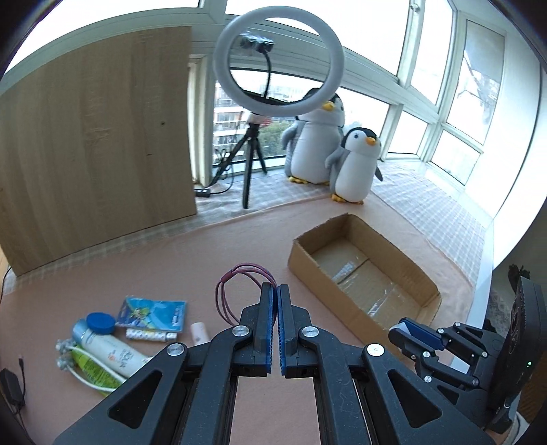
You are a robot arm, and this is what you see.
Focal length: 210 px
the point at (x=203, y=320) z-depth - 27 cm.
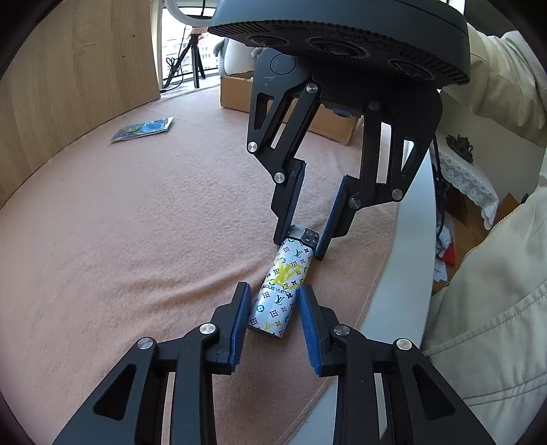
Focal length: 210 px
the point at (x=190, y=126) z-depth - 29 cm.
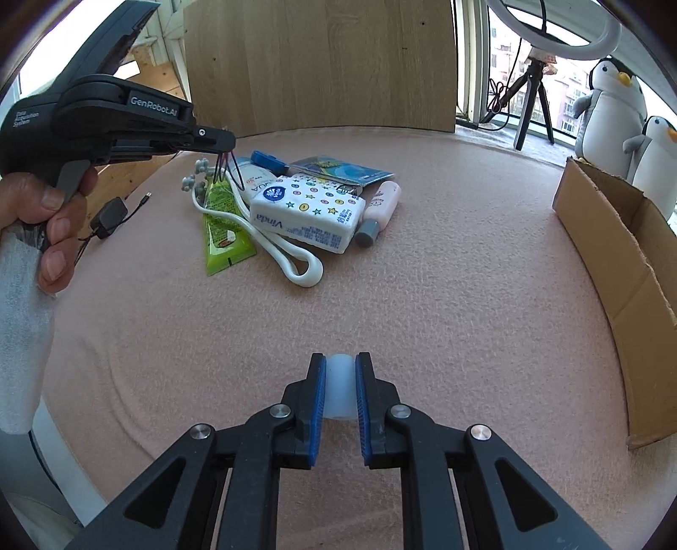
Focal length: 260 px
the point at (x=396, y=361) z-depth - 13 cm.
